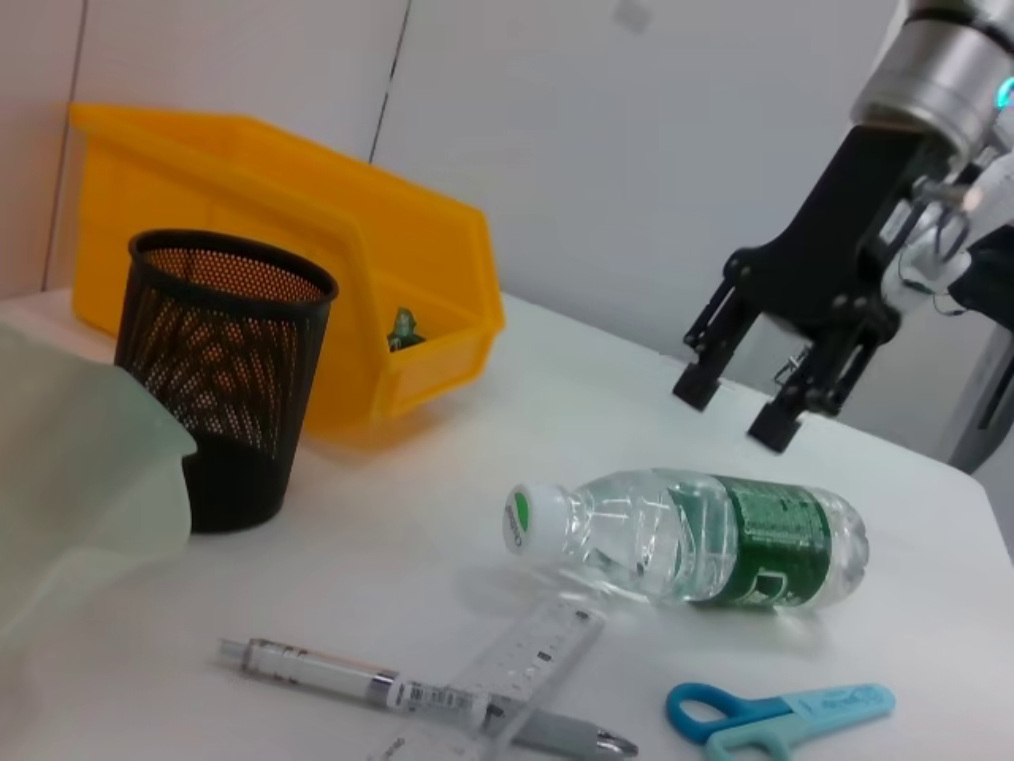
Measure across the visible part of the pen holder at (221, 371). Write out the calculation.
Physical span ≈ 7.7 cm
Opposite edges: (114, 358), (306, 408)
Span in pixels = √((306 − 114)² + (408 − 358)²) = 198 px
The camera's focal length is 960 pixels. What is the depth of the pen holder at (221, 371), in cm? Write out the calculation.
Depth = focal length × physical span / span in pixels = 960 × 7.7 / 198 = 37.3 cm
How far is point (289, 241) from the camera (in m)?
0.475
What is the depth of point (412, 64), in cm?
90.6
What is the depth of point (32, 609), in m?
0.249
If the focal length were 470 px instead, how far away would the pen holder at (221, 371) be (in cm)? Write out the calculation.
Depth = focal length × physical span / span in pixels = 470 × 7.7 / 198 = 18.3 cm
